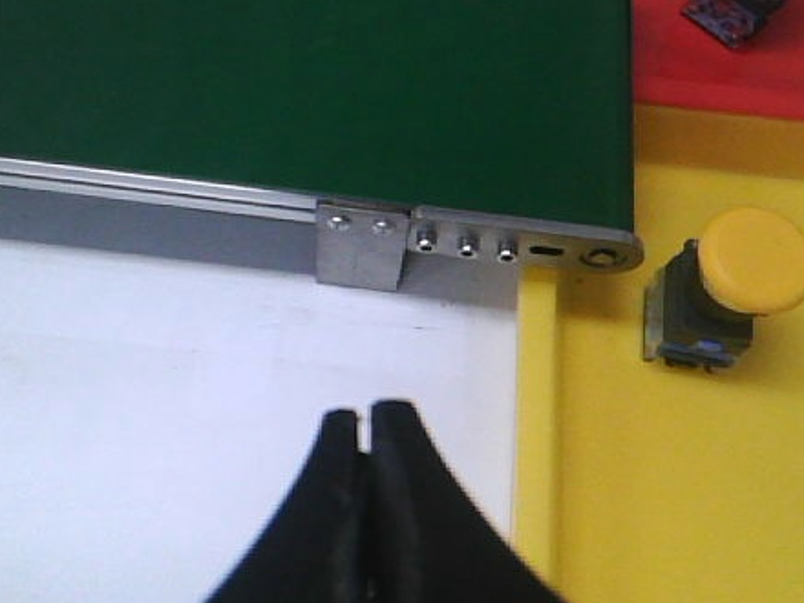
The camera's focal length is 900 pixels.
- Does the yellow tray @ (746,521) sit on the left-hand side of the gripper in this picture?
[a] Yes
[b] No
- b
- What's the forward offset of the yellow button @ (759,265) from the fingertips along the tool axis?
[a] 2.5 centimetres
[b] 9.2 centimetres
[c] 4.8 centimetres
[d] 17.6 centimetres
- d
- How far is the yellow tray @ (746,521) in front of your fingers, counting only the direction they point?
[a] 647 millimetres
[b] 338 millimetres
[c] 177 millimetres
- c
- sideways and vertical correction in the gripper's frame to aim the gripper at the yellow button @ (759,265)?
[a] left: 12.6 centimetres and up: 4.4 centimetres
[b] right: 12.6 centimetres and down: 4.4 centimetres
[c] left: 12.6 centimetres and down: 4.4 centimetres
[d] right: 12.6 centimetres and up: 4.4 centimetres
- b
